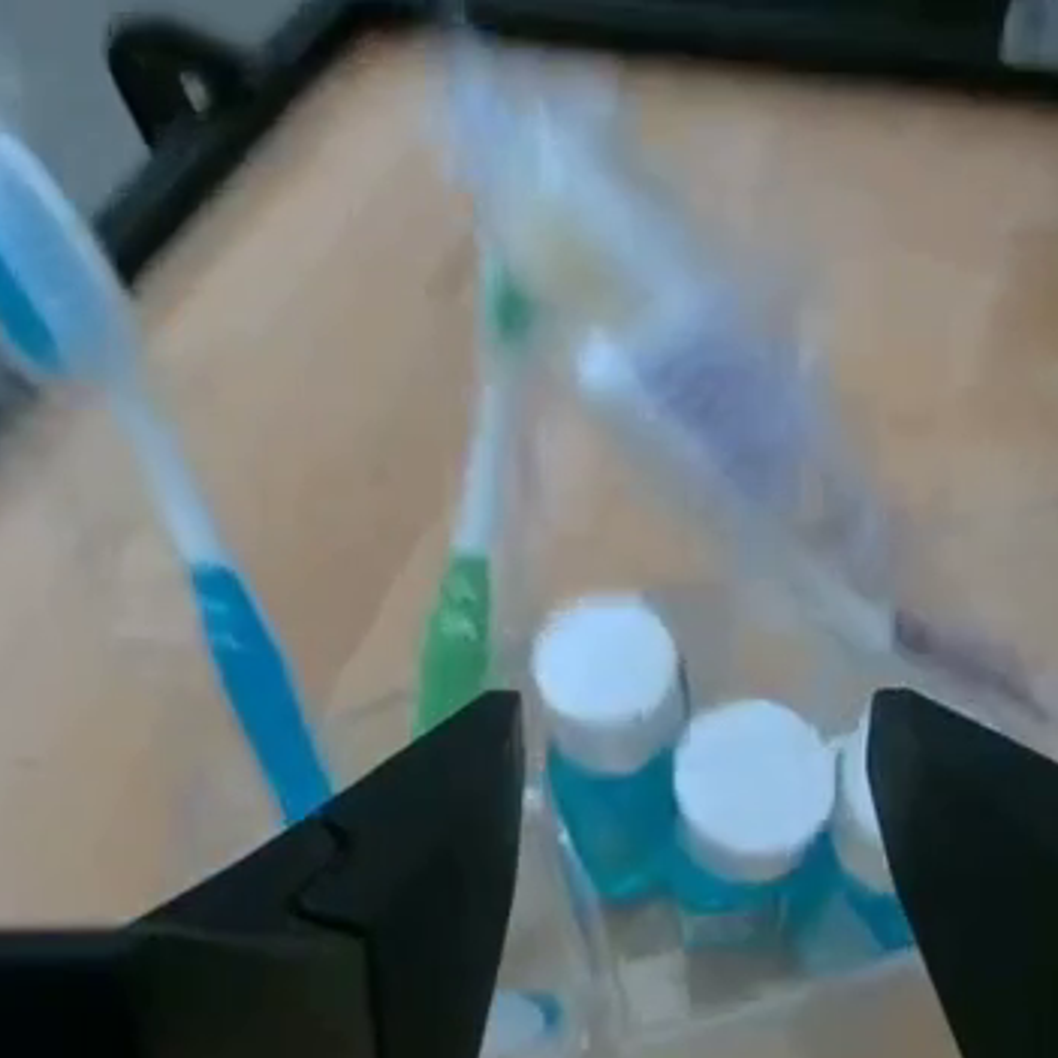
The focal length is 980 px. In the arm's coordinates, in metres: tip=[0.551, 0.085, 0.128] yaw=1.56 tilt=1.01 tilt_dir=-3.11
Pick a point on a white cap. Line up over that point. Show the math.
White cap: at (752, 755)
Where the gripper would land: (695, 853)
Offset right in the picture ≈ 0.009 m
Offset up in the picture ≈ 0.012 m
Picture right, in the arm's axes = (cos(yaw), sin(yaw)) = (cos(1.56), sin(1.56)) = (0.011, 1.000)
Picture up, in the arm's axes = (-sin(yaw), cos(yaw)) = (-1.000, 0.011)
Move = offset right × picture right + offset up × picture up = 0.009 × (0.011, 1.000) + 0.012 × (-1.000, 0.011) = (-0.012, 0.009) m
New position = tip + move = (0.551, 0.085) + (-0.012, 0.009) = (0.539, 0.094) m
Length of the move = √((-0.012)² + 0.009²) = 0.015 m
Already lined up (within 0.02 m)? 0.015 < 0.02, so yes
